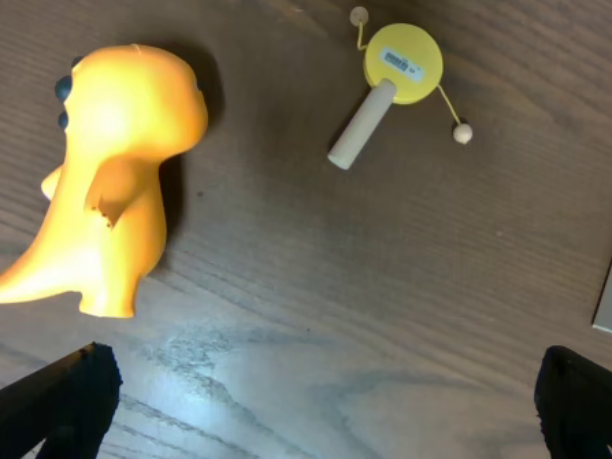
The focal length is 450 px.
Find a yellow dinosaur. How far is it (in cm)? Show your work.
Pixel: (133, 102)
Edges: (52, 295), (169, 53)
Size in pixels = sqrt((169 - 52)**2 + (295 - 53)**2) = 269 px
Real size ~ 13.2 cm
Depth = focal length * real size / size in pixels = 450 * 13.2 / 269 = 22.1 cm
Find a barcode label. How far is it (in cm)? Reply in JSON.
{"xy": [392, 56], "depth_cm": 27.4}
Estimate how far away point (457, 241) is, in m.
0.29
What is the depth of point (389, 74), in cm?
27.3
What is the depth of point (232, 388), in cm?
27.3
